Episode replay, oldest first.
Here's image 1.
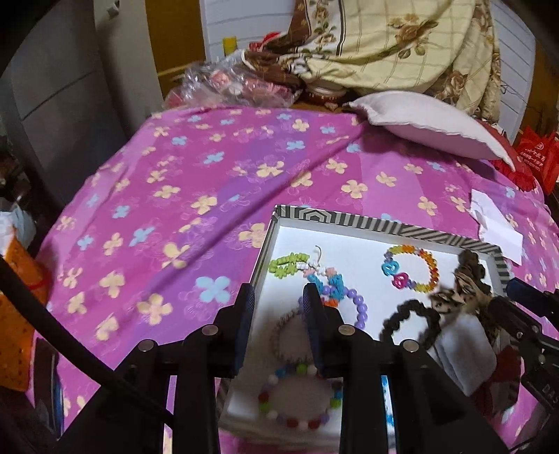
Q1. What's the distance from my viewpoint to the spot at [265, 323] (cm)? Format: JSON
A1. {"value_cm": 19.0}

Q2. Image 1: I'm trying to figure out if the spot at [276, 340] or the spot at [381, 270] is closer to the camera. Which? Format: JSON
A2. {"value": "spot at [276, 340]"}

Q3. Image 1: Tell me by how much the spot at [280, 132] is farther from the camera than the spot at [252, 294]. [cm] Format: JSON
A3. {"value_cm": 31.0}

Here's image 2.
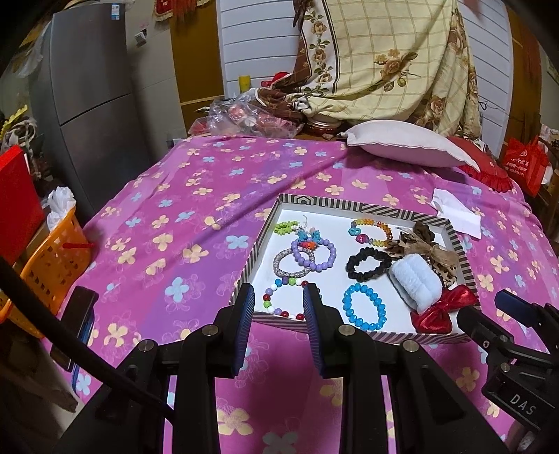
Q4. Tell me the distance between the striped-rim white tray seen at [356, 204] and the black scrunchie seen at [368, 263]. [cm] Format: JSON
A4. {"value_cm": 11.1}

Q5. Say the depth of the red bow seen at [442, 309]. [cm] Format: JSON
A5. {"value_cm": 20.4}

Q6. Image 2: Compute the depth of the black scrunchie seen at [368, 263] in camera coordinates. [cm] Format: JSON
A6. {"value_cm": 30.0}

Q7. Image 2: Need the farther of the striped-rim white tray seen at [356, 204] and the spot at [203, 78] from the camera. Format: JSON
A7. {"value": "spot at [203, 78]"}

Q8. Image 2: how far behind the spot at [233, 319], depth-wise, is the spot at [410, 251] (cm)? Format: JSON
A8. {"value_cm": 18.3}

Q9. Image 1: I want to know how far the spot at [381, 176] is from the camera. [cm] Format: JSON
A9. {"value_cm": 32.6}

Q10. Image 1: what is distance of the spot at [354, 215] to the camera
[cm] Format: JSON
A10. {"value_cm": 22.3}

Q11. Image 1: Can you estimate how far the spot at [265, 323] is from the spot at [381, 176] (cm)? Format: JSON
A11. {"value_cm": 29.5}

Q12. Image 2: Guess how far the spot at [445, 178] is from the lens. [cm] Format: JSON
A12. {"value_cm": 48.2}

